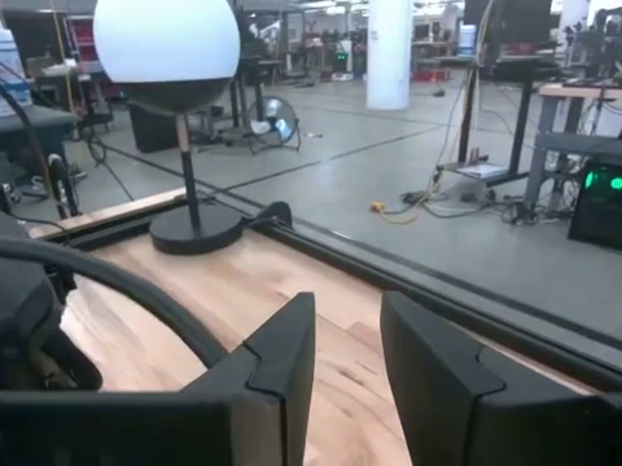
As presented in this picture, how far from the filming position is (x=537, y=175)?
2831 mm

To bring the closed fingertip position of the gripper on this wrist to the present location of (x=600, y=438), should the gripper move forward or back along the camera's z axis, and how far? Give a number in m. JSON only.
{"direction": "back", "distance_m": 0.072}

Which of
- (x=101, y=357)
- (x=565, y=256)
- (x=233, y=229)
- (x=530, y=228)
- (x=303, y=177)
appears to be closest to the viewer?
(x=101, y=357)

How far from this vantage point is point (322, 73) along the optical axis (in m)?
5.348

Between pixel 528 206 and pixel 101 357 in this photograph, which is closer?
pixel 101 357

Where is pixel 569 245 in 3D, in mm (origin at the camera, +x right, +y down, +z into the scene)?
(1536, 73, 2499)

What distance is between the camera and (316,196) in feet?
11.185

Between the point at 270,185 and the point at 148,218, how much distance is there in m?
2.922

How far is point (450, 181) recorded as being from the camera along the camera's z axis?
3.493 meters

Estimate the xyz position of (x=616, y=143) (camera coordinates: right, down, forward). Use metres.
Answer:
(1.852, -0.547, 2.552)

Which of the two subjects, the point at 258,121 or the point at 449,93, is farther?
the point at 449,93

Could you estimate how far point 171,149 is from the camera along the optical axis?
15.142ft

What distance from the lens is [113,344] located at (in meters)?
0.463

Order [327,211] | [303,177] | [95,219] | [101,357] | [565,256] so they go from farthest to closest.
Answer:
[303,177] → [327,211] → [565,256] → [95,219] → [101,357]

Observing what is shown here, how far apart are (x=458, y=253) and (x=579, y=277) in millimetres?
619

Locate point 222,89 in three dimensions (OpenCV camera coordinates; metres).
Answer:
(-0.130, -0.210, 0.619)

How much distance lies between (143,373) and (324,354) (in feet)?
0.608

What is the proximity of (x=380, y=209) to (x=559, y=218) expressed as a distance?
1.192 metres

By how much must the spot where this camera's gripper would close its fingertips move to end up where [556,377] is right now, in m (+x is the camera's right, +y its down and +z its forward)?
(0.226, 0.119, 0.293)

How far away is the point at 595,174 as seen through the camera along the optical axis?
2.403m

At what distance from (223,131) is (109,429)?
5.026 meters

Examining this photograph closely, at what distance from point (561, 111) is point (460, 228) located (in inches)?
43.61

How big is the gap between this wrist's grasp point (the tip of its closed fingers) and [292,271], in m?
0.496

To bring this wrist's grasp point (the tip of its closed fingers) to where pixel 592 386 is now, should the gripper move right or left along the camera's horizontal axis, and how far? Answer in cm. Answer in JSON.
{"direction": "right", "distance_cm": 25.2}

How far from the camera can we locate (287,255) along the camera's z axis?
645 millimetres

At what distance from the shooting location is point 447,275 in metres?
2.246

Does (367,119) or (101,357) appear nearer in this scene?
(101,357)
